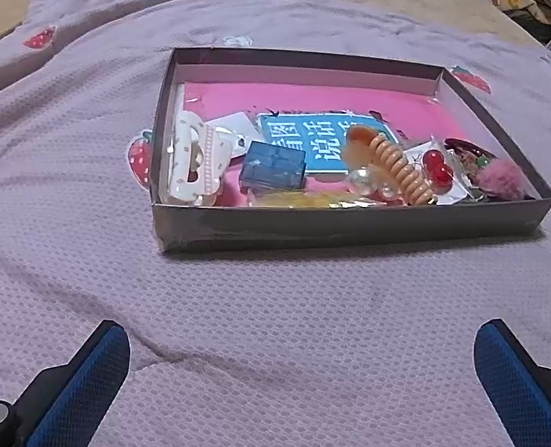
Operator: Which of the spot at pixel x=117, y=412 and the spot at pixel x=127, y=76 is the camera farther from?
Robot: spot at pixel x=127, y=76
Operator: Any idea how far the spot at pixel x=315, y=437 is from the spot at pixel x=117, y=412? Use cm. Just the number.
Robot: 9.7
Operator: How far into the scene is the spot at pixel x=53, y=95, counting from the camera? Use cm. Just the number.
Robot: 34.6
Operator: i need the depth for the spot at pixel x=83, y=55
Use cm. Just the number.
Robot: 41.8
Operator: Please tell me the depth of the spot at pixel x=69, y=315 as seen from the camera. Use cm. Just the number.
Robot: 21.2
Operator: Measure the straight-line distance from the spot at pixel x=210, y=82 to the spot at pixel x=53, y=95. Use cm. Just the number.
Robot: 15.8
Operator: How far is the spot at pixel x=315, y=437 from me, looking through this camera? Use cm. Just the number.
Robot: 18.6
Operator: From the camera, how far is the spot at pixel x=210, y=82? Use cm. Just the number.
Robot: 41.1
